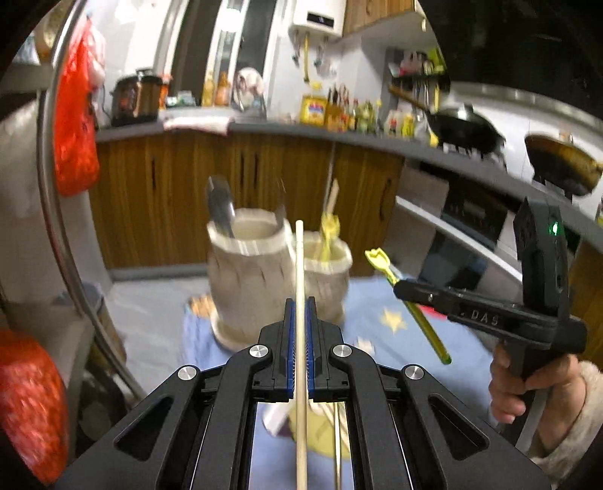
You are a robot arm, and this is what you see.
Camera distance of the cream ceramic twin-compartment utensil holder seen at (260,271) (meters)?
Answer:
Its depth is about 0.209 m.
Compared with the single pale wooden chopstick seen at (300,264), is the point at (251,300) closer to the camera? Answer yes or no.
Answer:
no
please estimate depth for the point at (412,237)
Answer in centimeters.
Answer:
Roughly 66.5 cm from the viewpoint.
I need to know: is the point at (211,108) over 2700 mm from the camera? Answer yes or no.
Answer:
no
